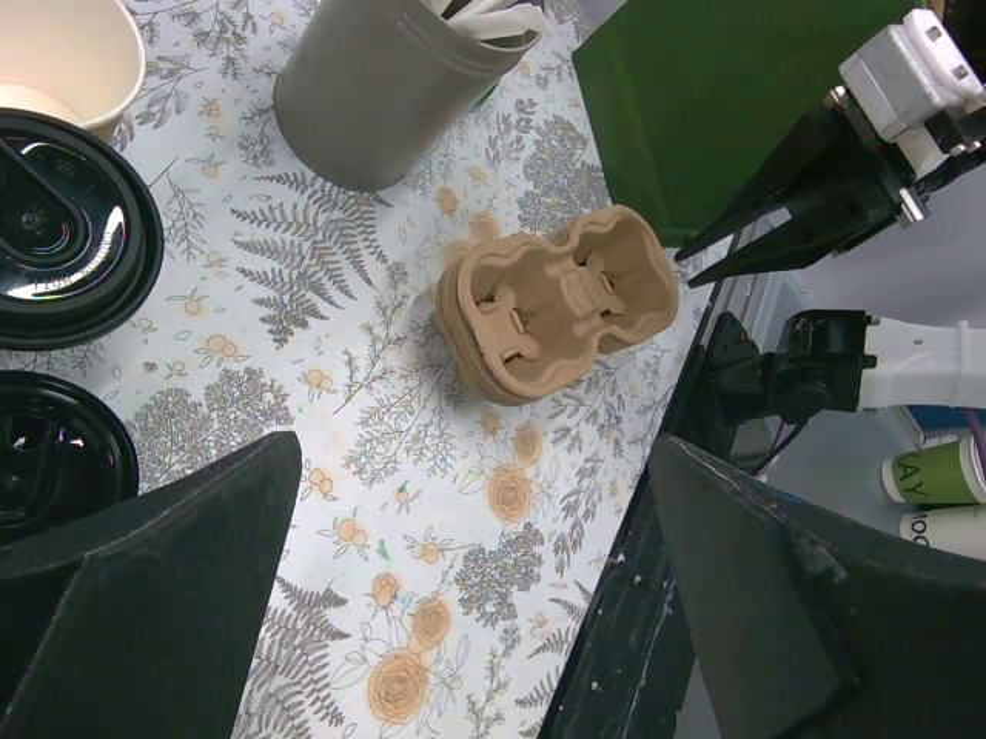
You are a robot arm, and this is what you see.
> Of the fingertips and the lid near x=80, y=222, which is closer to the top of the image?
the lid near x=80, y=222
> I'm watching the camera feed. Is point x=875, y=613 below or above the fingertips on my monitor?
below
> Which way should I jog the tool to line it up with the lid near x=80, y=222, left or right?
left
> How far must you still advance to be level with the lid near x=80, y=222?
roughly 10.0 cm
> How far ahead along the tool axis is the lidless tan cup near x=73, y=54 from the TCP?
roughly 20.7 cm
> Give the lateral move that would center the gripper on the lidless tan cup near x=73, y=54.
left: 18.8 cm
